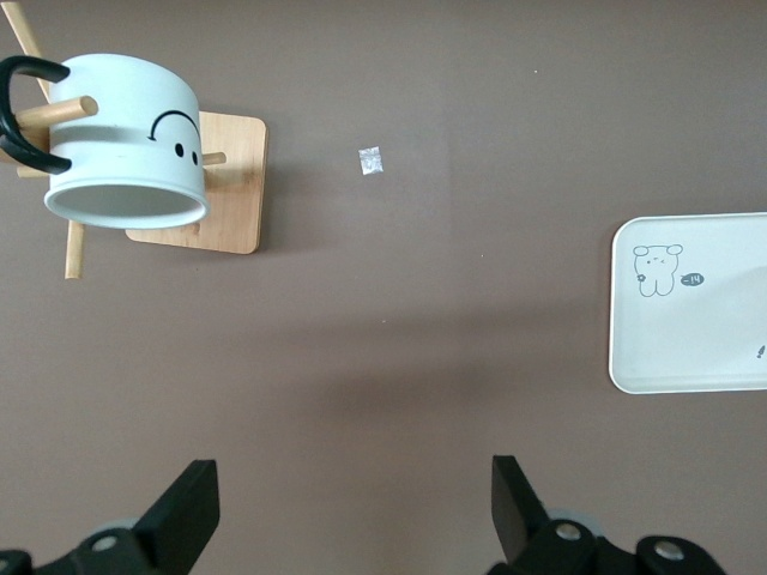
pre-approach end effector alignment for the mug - 6 inches left; 5 inches up
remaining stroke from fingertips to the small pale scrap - 16 inches
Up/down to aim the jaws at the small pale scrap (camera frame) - Up
